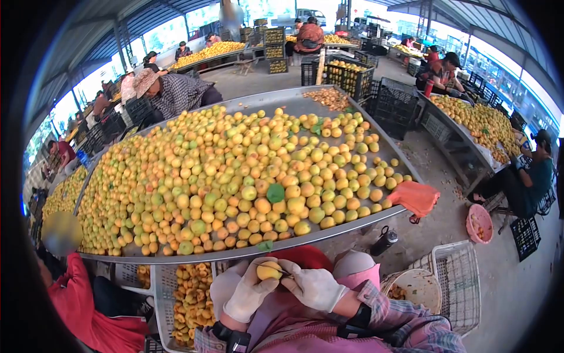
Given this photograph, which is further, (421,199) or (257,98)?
(257,98)

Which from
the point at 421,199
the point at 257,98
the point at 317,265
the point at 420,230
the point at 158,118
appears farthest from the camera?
the point at 158,118

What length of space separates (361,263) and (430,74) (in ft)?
7.505

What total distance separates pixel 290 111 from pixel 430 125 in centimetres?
144.9

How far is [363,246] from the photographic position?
3.020ft

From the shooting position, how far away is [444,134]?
1.339m

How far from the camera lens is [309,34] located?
7.079 ft

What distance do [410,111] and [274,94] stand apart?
116.8 cm

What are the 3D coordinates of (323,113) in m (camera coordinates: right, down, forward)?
(0.163, -0.389, 1.030)

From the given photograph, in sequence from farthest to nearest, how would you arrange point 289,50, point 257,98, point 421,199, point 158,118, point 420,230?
point 289,50, point 158,118, point 257,98, point 420,230, point 421,199

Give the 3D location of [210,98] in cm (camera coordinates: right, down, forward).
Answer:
(-71.2, -65.6, 126.5)

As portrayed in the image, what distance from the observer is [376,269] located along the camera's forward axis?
45.1 cm

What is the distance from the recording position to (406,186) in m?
0.598

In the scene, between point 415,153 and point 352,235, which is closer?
point 352,235

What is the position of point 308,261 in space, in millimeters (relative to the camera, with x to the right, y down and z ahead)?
(55, 393, 782)

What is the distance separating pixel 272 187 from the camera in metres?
0.560

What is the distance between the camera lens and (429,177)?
121.9cm

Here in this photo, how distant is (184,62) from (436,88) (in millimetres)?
4212

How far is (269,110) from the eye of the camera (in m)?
1.140

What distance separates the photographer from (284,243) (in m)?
0.494

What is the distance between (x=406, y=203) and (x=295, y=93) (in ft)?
3.278

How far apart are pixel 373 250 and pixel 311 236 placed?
542mm
